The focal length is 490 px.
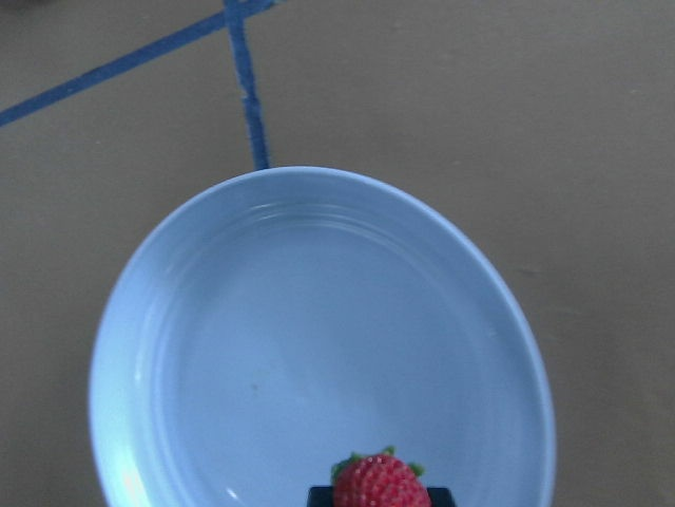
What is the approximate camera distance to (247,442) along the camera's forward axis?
22.8cm

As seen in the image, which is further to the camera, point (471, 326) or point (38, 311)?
point (38, 311)

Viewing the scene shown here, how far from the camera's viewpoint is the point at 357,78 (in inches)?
9.16

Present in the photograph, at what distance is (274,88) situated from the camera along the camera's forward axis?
24.6 cm

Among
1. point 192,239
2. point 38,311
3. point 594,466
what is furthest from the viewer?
point 38,311

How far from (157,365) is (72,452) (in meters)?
0.08

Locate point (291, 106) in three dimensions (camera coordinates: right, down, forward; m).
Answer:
(-0.023, -0.072, 0.242)

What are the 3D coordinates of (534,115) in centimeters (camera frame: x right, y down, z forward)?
(8.2, -5.7, 20.5)

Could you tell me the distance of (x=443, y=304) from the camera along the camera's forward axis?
0.20 meters

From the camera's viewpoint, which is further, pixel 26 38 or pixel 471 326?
pixel 26 38

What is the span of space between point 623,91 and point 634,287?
78 millimetres

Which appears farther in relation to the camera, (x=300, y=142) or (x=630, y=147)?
(x=300, y=142)

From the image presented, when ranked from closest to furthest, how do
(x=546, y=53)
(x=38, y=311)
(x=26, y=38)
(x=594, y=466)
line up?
(x=594, y=466) → (x=546, y=53) → (x=38, y=311) → (x=26, y=38)

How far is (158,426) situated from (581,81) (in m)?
0.25

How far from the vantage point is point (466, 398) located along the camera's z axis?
199 millimetres

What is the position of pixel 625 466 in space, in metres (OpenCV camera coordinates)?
(0.108, 0.080, 0.182)

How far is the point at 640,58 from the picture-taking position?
19.4 centimetres

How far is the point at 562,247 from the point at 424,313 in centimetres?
6.1

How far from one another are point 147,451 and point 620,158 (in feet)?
0.81

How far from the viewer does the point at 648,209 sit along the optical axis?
18.8cm

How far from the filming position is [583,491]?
18.5cm

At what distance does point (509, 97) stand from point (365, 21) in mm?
79

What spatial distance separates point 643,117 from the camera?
19.1 centimetres
